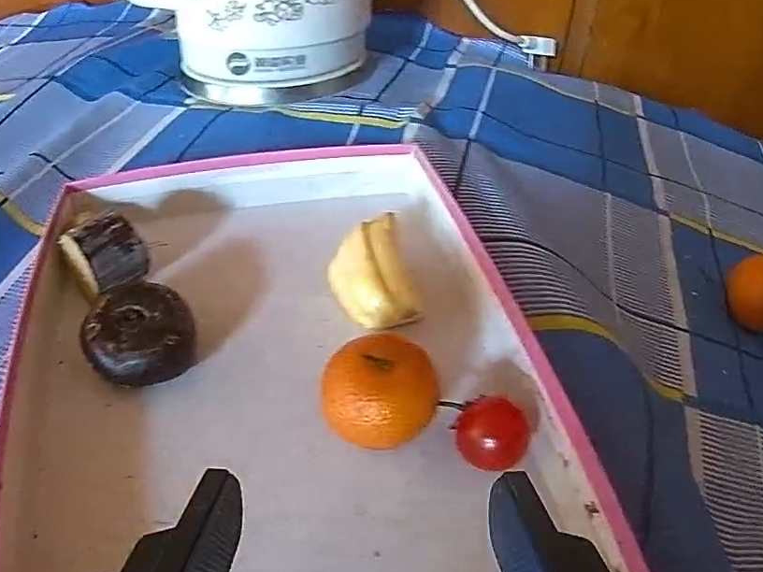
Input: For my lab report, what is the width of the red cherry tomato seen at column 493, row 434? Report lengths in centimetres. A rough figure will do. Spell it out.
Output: Three centimetres
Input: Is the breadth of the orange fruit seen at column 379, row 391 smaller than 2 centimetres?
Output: No
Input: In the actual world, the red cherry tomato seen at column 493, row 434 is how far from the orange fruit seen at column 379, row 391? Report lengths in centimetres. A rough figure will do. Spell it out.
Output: Four centimetres
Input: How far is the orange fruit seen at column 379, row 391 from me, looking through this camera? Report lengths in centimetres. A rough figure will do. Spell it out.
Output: Eighteen centimetres
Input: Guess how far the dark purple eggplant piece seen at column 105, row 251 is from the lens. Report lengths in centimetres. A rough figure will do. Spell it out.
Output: Twenty-two centimetres
